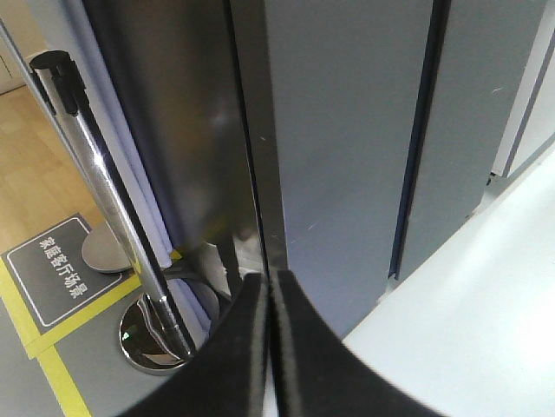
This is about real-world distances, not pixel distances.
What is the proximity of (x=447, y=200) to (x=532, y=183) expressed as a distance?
48.4 centimetres

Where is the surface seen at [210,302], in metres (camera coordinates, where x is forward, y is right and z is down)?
(1.330, -0.174, 0.345)

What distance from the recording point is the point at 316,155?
692 mm

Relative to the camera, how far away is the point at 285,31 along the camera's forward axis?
0.53 meters

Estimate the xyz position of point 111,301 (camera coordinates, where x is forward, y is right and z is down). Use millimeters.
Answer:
(1405, -503, 357)

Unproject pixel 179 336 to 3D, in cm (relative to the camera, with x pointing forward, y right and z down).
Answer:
(125.3, -25.4, 42.2)

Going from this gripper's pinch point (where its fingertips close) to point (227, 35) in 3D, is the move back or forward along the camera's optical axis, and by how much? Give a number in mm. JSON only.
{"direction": "forward", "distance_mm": 432}

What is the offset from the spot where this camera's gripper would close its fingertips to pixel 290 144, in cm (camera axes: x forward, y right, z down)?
(51.1, 3.5, -9.8)

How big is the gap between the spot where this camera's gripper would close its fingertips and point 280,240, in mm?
647

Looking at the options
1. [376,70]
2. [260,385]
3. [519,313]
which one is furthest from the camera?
[519,313]

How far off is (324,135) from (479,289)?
0.88 meters

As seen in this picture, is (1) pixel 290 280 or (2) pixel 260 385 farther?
(1) pixel 290 280

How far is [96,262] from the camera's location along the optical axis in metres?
1.49

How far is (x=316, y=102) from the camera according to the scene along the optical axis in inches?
24.84

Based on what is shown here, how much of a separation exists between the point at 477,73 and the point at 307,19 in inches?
23.30

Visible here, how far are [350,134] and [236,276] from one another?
521mm

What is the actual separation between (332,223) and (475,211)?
0.85 m

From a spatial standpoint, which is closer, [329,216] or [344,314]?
[329,216]

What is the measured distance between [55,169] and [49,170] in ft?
0.09

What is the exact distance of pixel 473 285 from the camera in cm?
128.5

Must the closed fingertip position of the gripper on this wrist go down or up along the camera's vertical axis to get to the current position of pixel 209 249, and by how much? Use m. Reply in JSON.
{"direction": "down", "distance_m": 0.129}

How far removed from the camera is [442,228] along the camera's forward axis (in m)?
1.35

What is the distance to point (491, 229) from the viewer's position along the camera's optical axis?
4.626 ft

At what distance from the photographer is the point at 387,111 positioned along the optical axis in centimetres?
78.3

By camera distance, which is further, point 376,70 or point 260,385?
point 376,70

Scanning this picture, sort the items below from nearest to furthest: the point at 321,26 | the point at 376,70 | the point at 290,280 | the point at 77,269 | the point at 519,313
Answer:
the point at 290,280
the point at 321,26
the point at 376,70
the point at 519,313
the point at 77,269

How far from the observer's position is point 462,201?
53.54 inches
